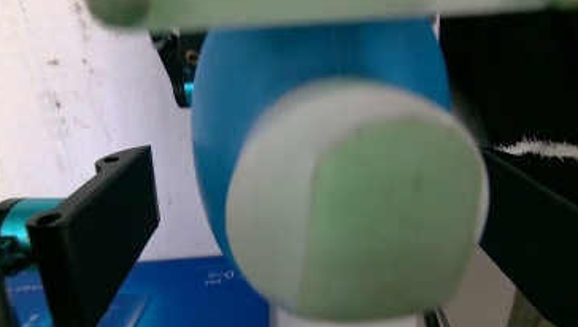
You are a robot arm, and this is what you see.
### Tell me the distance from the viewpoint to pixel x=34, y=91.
0.253 m.

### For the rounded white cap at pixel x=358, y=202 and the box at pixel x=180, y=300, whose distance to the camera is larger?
The box.

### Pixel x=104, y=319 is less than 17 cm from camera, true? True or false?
False.

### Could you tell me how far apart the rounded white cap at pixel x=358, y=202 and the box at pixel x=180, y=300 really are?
0.237 m.

